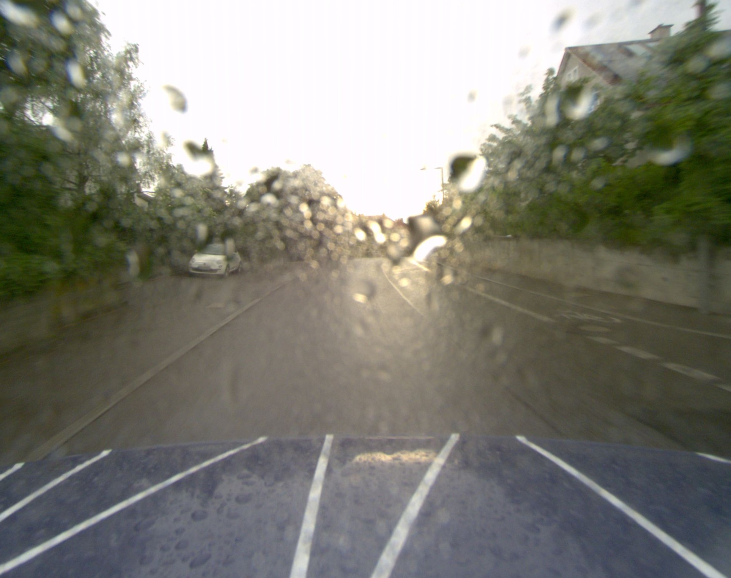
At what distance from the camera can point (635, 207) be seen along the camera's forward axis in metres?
9.86

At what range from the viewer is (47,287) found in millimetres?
5417

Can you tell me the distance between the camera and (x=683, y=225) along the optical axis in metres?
7.46

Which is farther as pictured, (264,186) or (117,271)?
(264,186)

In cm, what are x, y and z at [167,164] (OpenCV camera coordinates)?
(-1199, -744, 2064)

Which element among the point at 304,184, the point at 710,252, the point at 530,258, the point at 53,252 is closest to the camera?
the point at 53,252

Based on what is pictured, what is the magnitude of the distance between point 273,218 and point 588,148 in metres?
15.7

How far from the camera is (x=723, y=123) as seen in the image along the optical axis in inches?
247

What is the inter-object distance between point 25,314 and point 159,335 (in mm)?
1976

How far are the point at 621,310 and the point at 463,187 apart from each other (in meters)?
18.2

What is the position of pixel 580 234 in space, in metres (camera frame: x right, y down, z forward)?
(5.87, -1.57, 10.86)

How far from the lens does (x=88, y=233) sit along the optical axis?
7545 millimetres

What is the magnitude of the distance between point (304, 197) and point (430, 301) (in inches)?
1033

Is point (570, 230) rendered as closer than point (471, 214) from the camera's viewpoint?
Yes

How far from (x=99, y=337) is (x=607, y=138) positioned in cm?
1408

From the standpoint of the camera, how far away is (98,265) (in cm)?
753

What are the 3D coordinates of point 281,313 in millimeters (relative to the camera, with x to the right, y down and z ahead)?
(-2043, 571, 8826)

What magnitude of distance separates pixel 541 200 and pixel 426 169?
2269 cm

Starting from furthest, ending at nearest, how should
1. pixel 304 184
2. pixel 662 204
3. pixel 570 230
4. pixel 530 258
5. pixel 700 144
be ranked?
1. pixel 304 184
2. pixel 530 258
3. pixel 570 230
4. pixel 662 204
5. pixel 700 144

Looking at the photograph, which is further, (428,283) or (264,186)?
(264,186)

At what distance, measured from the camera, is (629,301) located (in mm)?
9508

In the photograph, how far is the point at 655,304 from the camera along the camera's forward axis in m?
8.77

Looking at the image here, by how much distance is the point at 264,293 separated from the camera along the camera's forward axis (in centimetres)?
1157
